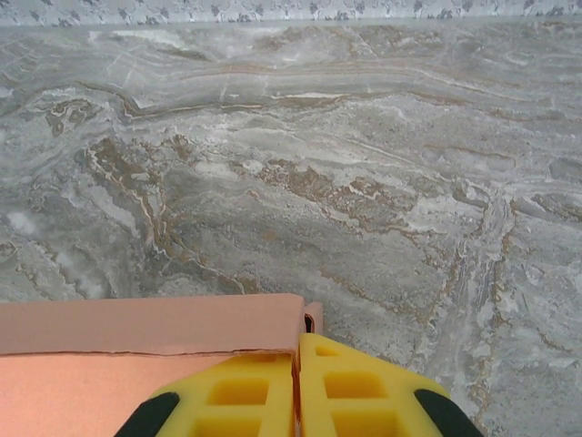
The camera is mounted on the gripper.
[request] is point x=448, y=106 nearer to camera compared to point x=121, y=361
True or false?
[reply] false
[request] Figure out whether the box at x=136, y=328 or point x=397, y=160 is nearer the camera.
[reply] The box at x=136, y=328 is closer.
[request] i need the depth for point x=125, y=296
[reply] Close to 24 centimetres.
[request] Is point x=79, y=168 at less than 55 centimetres from the camera? True or false?
[reply] true
[request] Which is further into the scene, point x=152, y=81 or point x=417, y=383?
[reply] point x=152, y=81
[request] Now find how far point x=448, y=106 is from the box at x=136, y=328.
[reply] Roughly 30 centimetres in a straight line.
